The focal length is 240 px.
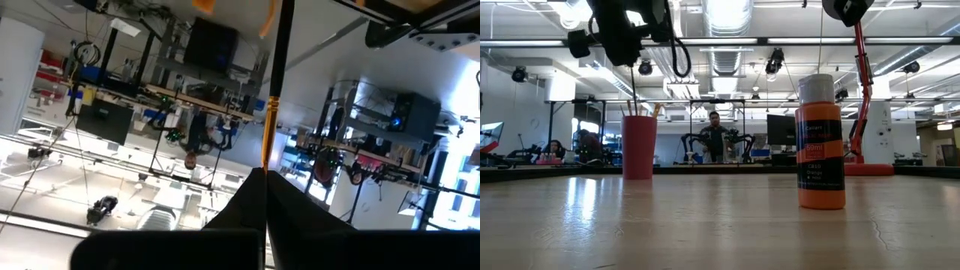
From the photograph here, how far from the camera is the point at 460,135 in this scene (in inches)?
136.80

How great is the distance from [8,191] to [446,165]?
290.43 inches

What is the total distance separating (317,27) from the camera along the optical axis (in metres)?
2.077

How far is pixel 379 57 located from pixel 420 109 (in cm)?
113.5

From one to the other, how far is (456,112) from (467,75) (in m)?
1.241

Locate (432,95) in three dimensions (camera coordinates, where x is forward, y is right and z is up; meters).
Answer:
(2.796, 2.223, 0.485)

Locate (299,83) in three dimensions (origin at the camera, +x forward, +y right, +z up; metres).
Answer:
(3.711, 0.878, 0.820)

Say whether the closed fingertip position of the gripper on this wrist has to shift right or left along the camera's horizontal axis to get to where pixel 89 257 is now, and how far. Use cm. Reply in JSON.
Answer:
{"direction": "left", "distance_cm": 3.3}

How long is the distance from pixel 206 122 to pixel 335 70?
5.839ft

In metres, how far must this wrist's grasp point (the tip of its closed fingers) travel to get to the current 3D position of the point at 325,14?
2.114

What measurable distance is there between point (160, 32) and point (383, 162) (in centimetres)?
330.6

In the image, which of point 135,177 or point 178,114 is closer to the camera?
point 178,114

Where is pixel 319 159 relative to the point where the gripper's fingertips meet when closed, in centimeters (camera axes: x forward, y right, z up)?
(326.7, 107.1, -28.8)

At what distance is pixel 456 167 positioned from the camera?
387.8 cm

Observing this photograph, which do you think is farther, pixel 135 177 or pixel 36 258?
pixel 135 177

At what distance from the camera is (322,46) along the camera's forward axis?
236.9cm

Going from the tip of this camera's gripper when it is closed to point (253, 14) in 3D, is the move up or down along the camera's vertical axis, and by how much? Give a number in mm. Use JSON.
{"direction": "up", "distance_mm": 1097}

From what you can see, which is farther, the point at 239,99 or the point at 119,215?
the point at 119,215

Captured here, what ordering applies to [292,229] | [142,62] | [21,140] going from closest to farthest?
1. [292,229]
2. [142,62]
3. [21,140]

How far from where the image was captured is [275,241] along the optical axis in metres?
0.084

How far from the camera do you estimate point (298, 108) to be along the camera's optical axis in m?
5.155

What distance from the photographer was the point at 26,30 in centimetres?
446.2

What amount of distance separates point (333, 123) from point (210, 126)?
5.512ft

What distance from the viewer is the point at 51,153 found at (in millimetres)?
5125

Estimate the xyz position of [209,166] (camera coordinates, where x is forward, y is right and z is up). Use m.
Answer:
(4.400, -0.601, -0.535)

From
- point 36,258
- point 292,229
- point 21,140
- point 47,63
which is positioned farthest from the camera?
point 47,63

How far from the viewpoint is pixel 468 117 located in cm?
311.4
